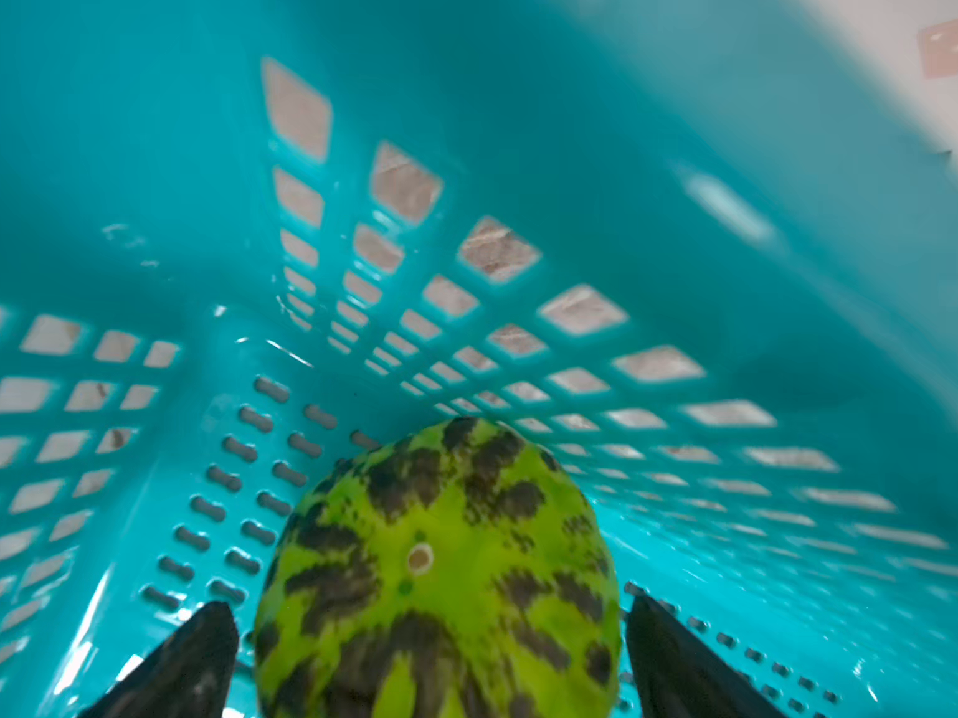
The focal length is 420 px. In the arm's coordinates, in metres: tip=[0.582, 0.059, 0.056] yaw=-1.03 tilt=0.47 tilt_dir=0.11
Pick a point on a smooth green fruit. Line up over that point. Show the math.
Smooth green fruit: pixel (436, 615)
Spot straight below the gripper: (433, 620)
Gap right in the picture ≈ -0.004 m
Gap up in the picture ≈ 0.014 m
Picture right, in the arm's axes = (cos(yaw), sin(yaw)) = (cos(-1.03), sin(-1.03)) = (0.515, -0.857)
Picture up, in the arm's axes = (-sin(yaw), cos(yaw)) = (0.857, 0.515)
Move = gap right × picture right + gap up × picture up = -0.004 × (0.515, -0.857) + 0.014 × (0.857, 0.515) = (0.010, 0.011) m
Goal = tip + move = (0.582, 0.059) + (0.010, 0.011) = (0.592, 0.070) m
Length of the move = √(0.010² + 0.011²) = 0.015 m
Lined up before the move (within 0.02 m)? 0.015 < 0.02, so yes
